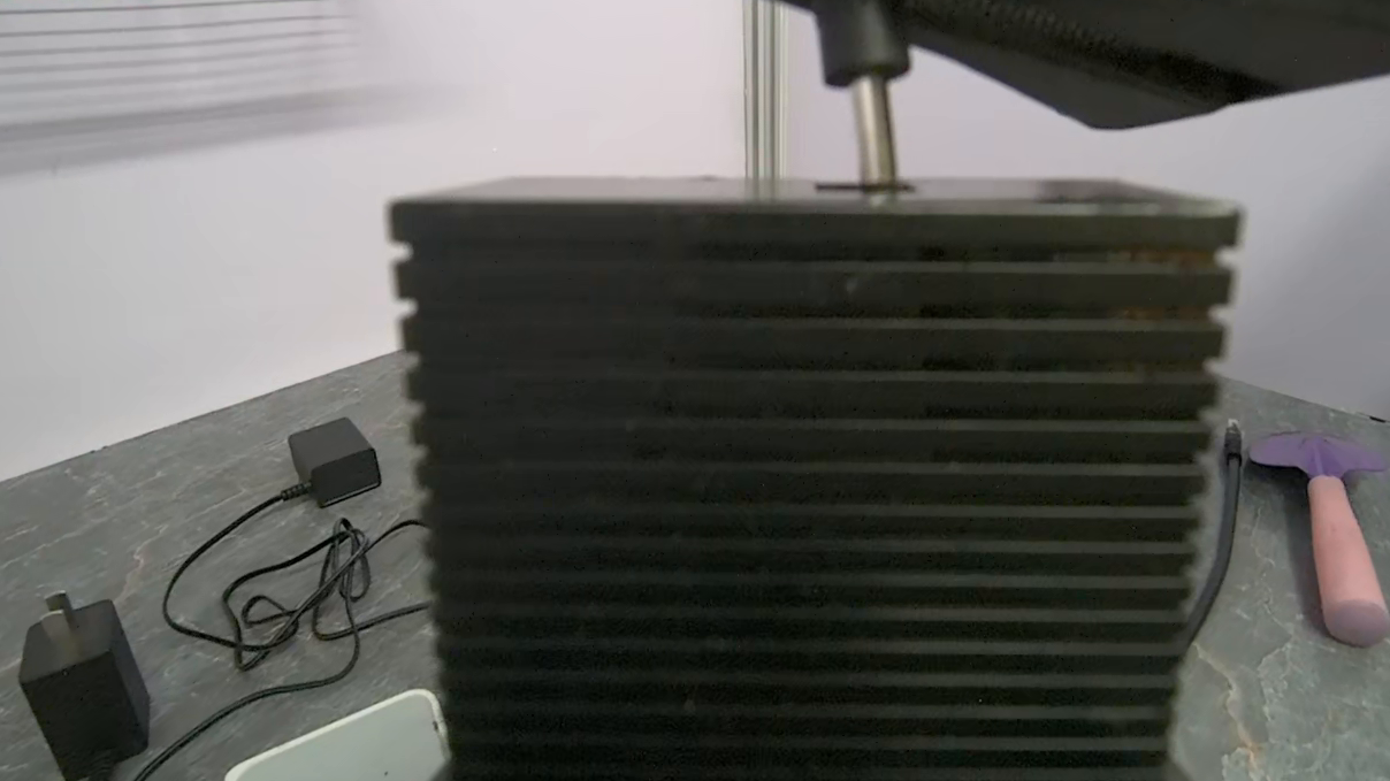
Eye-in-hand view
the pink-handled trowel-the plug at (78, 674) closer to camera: The plug.
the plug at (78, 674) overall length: 6.6 centimeters.
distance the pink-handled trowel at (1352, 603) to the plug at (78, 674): 52.6 centimeters.
